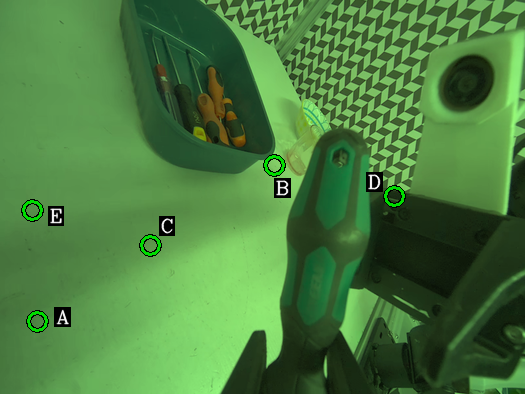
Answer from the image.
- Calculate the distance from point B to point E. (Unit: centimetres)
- Around 32.4 centimeters
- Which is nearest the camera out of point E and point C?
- Point E
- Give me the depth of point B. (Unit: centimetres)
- Around 43.0 centimeters
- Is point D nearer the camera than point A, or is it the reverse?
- Point D
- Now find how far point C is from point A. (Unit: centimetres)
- Around 8.5 centimeters
